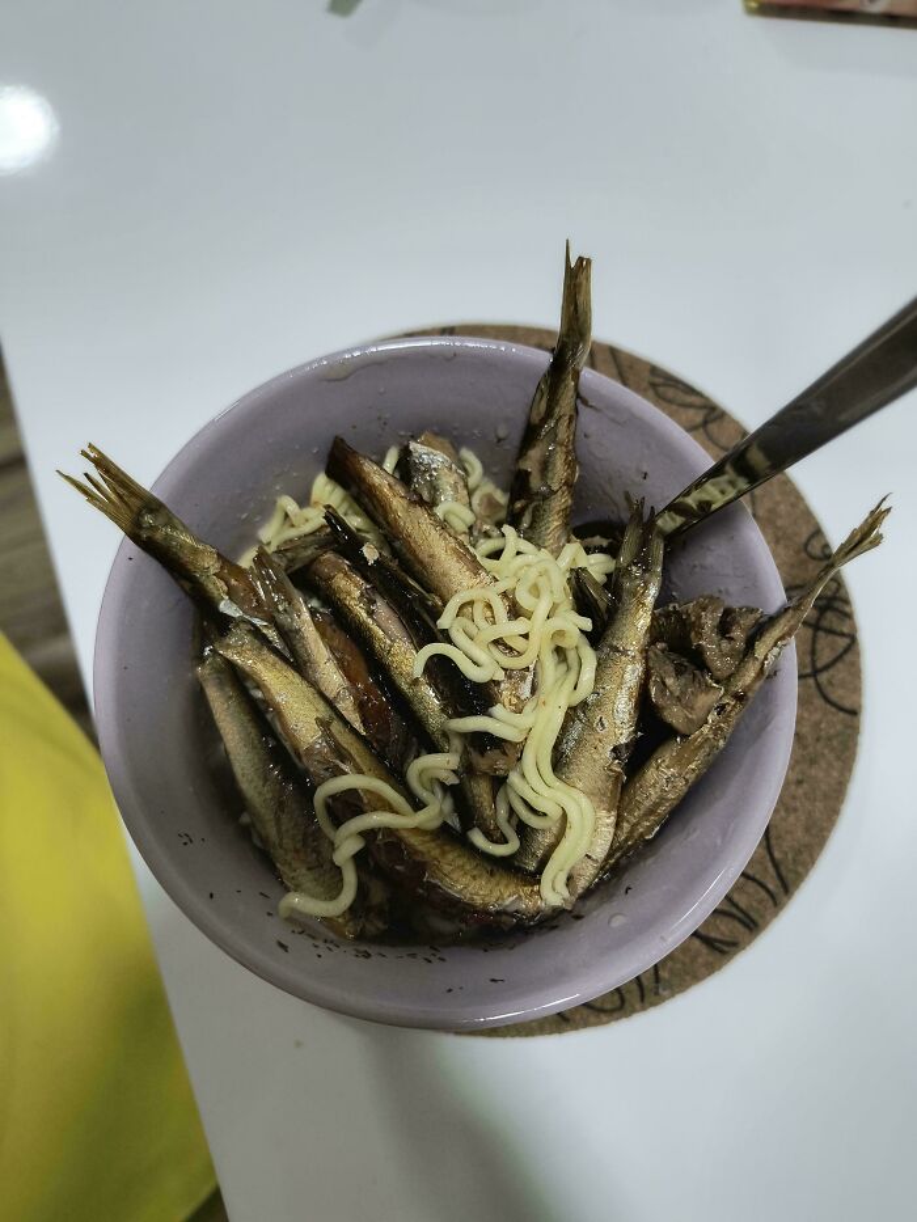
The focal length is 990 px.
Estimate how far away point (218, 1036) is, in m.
0.24
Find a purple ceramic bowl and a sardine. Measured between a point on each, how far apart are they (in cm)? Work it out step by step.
Purple ceramic bowl: pixel (190, 752), depth ≈ 23.3 cm
Sardine: pixel (607, 705), depth ≈ 22.9 cm
Gap across the image ≈ 9.8 cm
Depth gap = 23.3 - 22.9 = 0.4 cm
Distance = sqrt(gap across the image^2 + depth gap^2) = sqrt(9.8^2 + 0.4^2) = 9.8 cm
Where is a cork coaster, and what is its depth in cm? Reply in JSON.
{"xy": [812, 715], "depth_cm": 26.7}
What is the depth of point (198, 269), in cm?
32.0
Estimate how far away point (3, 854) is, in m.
0.27
